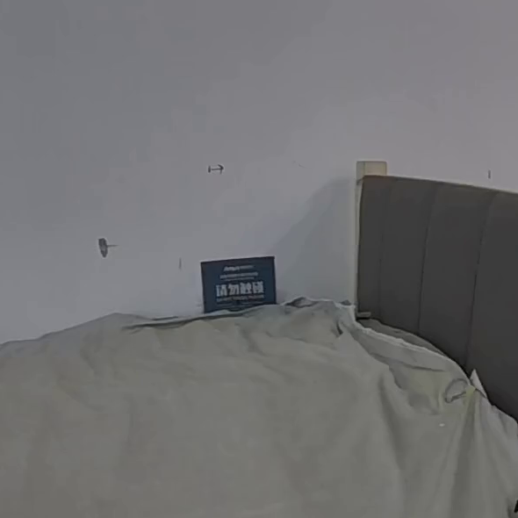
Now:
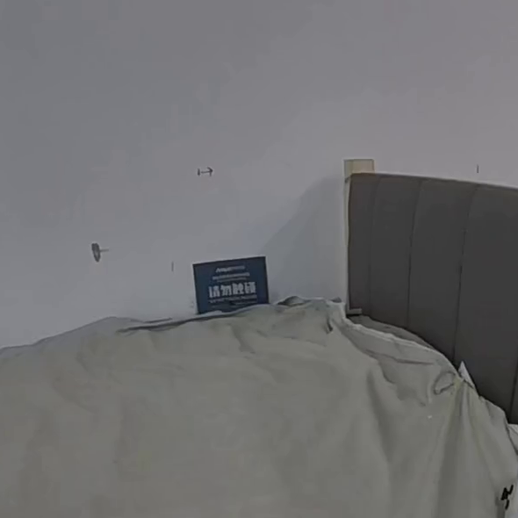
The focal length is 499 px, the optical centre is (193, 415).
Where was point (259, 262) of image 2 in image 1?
[267, 261]
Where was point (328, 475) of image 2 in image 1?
[340, 482]
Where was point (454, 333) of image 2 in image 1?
[466, 340]
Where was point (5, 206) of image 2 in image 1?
[13, 199]
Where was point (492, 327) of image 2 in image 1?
[506, 336]
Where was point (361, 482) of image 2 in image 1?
[373, 490]
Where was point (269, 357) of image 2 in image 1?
[278, 359]
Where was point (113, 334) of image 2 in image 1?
[119, 331]
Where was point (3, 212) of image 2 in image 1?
[11, 205]
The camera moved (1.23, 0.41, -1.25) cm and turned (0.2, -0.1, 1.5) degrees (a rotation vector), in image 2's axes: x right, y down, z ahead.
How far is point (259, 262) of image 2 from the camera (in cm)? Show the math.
In image 1: (267, 261)
Lens distortion: too large to triangulate
Depth by eye: about 116.7 cm
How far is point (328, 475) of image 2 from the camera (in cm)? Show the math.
In image 1: (340, 482)
Lens distortion: small
Without the rotation = (340, 482) rotated by (-0.2, 0.1, -1.5) degrees = (343, 480)
Parallax in x = 343 - 328 = 15 px
Pixels from centre = 343 - 193 = 150 px
Depth = (focal length * move right - pixels from centre * move ahead) / parallax = (499 * 1.23 - 150 * (-1.25)) / 15 = (613.77 - (-187.5)) / 15 = 801.27 / 15 = 53.4 cm
